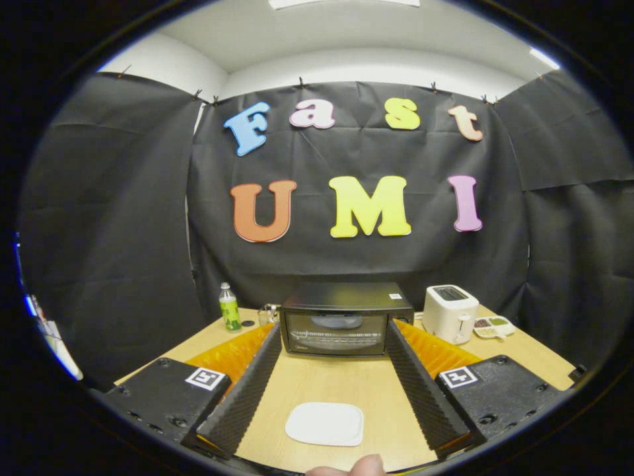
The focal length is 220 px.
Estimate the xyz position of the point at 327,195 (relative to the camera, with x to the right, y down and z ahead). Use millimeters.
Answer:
(45, -212, 920)

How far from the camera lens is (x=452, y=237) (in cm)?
81.0

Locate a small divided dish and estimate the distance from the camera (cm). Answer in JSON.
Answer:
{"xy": [493, 326], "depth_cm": 47.5}

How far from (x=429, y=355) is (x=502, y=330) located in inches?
27.04

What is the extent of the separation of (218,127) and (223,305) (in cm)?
106.6

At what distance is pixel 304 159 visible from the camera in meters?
0.94

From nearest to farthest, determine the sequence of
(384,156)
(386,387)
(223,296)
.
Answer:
(386,387)
(223,296)
(384,156)

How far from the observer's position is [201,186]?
927mm

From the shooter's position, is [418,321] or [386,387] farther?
[418,321]

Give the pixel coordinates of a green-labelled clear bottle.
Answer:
[228,307]

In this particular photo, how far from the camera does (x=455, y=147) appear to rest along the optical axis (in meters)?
0.83

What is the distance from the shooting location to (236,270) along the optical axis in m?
0.91

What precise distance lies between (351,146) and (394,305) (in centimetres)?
82.2

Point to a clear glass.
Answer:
(267, 315)

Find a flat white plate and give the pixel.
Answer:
[323, 424]

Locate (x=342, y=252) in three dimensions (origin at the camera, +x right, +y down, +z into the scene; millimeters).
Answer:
(102, 69, 869)

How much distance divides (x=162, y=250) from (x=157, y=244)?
0.04 metres

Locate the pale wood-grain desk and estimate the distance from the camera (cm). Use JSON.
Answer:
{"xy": [341, 387], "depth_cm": 37.7}

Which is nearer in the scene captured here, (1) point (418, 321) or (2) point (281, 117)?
(1) point (418, 321)

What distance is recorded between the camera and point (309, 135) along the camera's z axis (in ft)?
3.08

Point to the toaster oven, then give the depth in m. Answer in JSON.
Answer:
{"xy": [341, 318], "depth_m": 0.455}

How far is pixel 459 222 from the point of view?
0.81 metres

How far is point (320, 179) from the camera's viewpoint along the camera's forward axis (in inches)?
36.62
